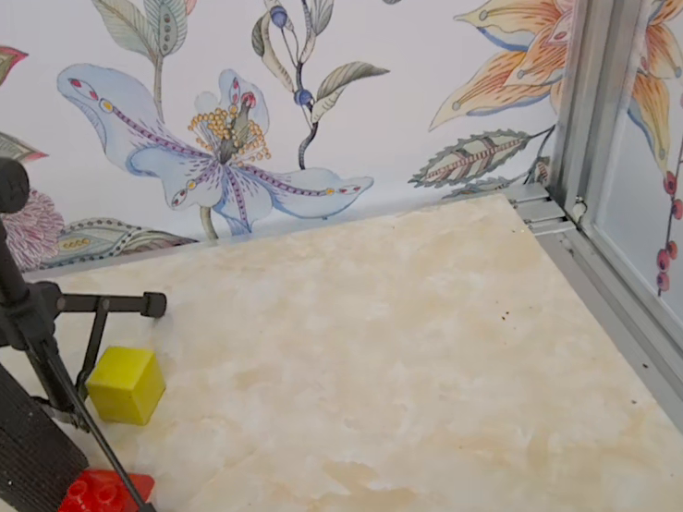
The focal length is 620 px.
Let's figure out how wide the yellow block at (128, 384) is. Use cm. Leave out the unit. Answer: 4.1
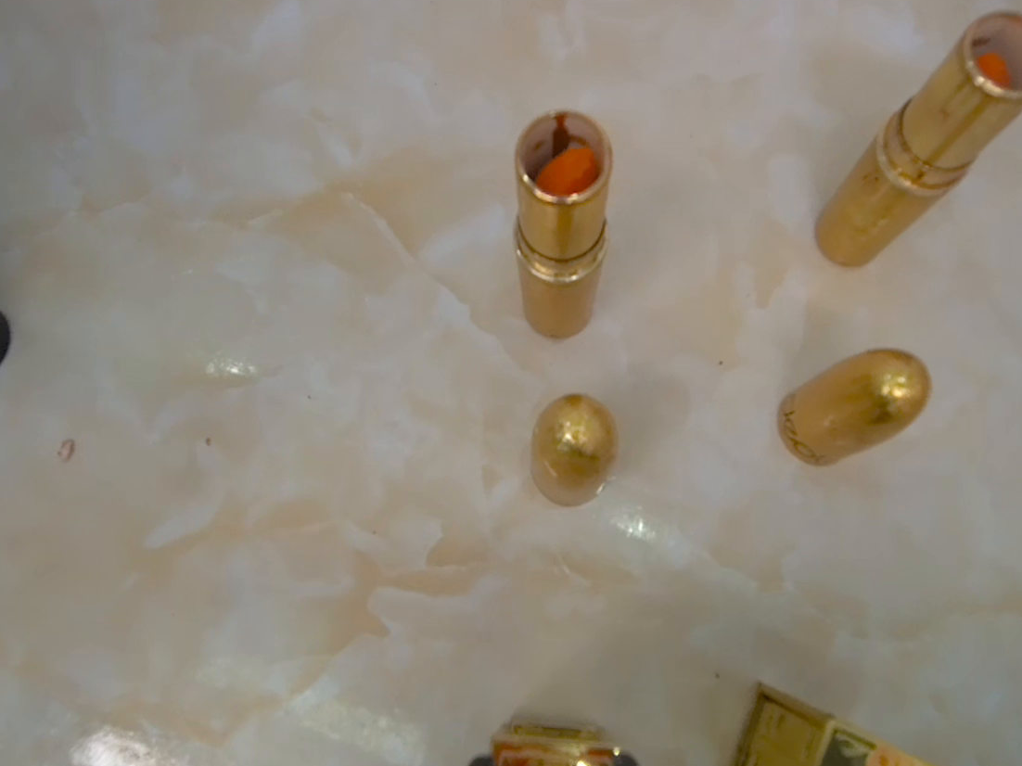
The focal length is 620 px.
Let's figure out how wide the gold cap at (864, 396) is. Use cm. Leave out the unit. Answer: 1.7
